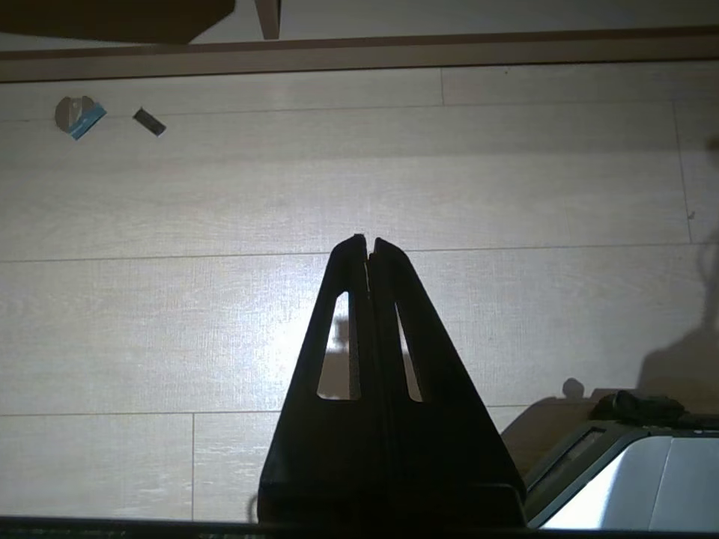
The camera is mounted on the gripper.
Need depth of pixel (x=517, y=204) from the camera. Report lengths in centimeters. 65.0 cm from the camera.
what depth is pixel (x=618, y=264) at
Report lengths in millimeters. Looks like 645 mm.
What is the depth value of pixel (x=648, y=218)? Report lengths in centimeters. Looks like 65.6 cm.
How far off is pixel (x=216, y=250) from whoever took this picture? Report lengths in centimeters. 62.2 cm or so.
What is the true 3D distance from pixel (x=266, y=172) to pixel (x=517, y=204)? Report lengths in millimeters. I'd say 330 mm.
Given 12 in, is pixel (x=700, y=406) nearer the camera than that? no
